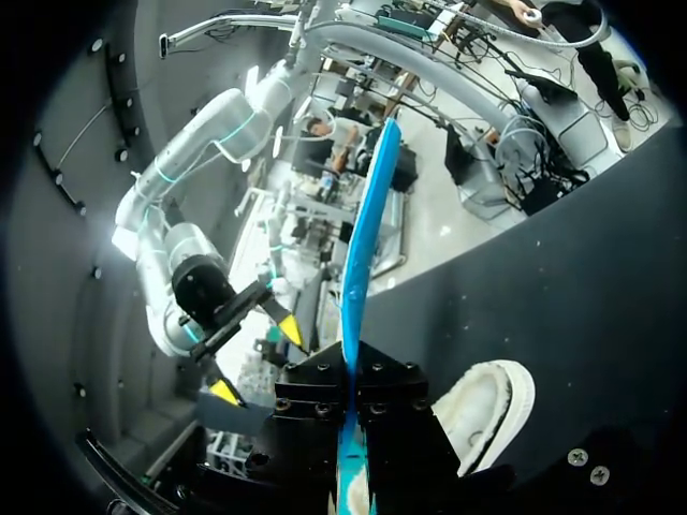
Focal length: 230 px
between the point at (471, 326) and the point at (220, 216) which is further from camera
Answer in a sentence.
Comparing the point at (220, 216) and the point at (471, 326), the more distant object is the point at (220, 216).
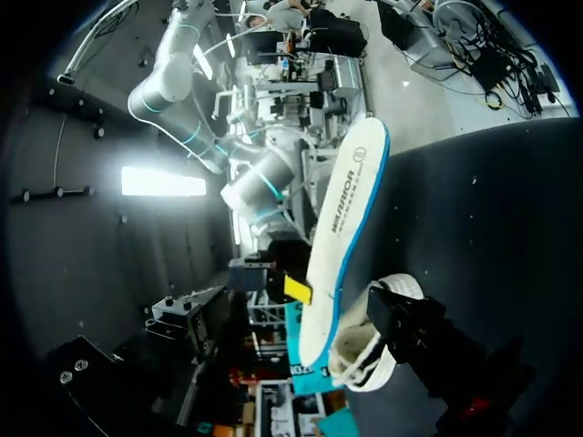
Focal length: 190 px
between the point at (172, 160) and the point at (436, 196) which is further from camera
Answer in a sentence.
Comparing the point at (436, 196) and the point at (172, 160), the more distant object is the point at (172, 160).
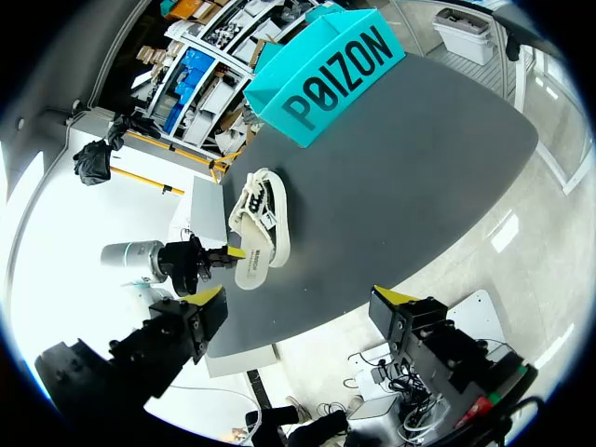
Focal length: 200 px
between the point at (155, 207) and the point at (409, 273) which is further from camera
Answer in a sentence.
Comparing the point at (409, 273) and the point at (155, 207), the more distant object is the point at (155, 207).
